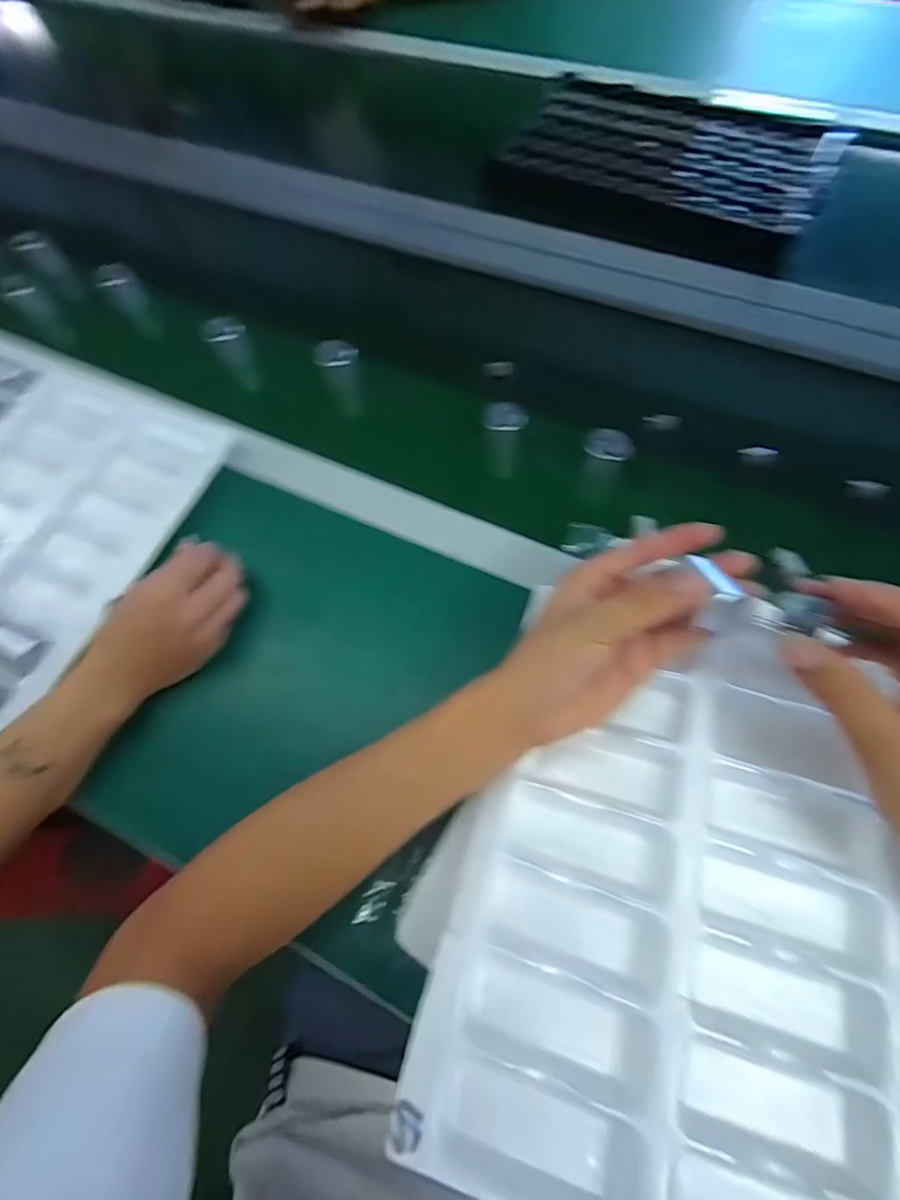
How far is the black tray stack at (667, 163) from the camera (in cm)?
61.2
